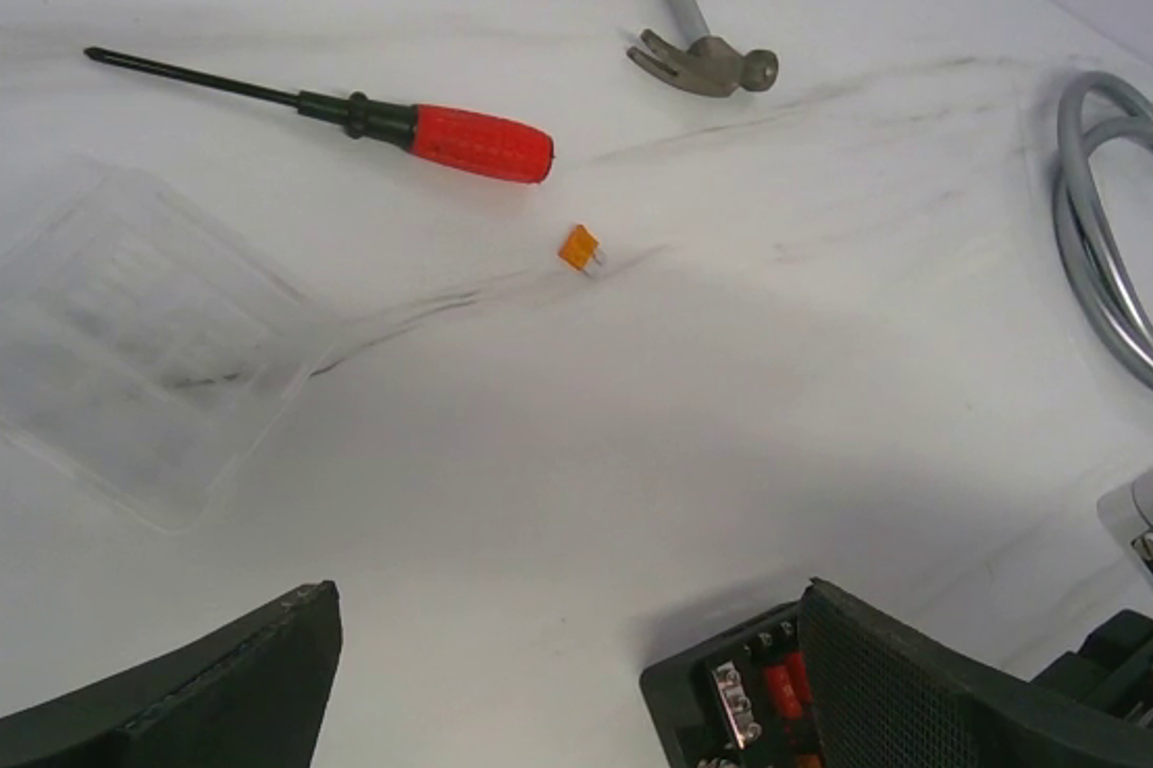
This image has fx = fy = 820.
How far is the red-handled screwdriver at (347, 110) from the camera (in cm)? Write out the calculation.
True span: about 16.3 cm
Edges: (95, 47), (551, 162)
Span in pixels = sqrt((551 - 95)^2 + (162 - 47)^2) = 470 px
Distance = focal length * true span / span in pixels = 820 * 16.3 / 470 = 28.4 cm
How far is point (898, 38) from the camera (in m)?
0.505
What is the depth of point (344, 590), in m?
0.266
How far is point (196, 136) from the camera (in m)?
0.282
